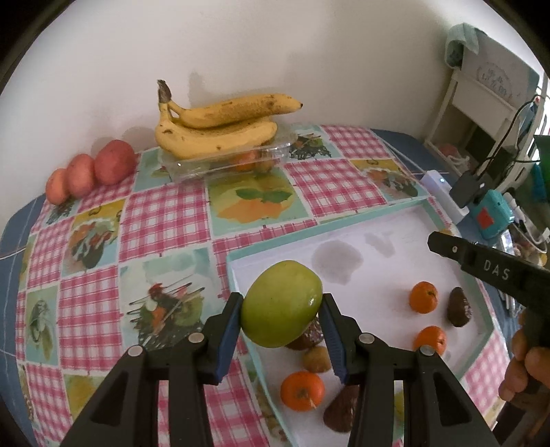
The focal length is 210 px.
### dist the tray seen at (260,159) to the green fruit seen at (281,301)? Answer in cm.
Roughly 20.0 centimeters.

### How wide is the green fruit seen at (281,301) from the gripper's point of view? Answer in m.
Roughly 0.034 meters.

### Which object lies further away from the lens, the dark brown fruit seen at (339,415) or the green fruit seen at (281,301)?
The dark brown fruit.

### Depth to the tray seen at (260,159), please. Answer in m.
Roughly 0.245 meters.

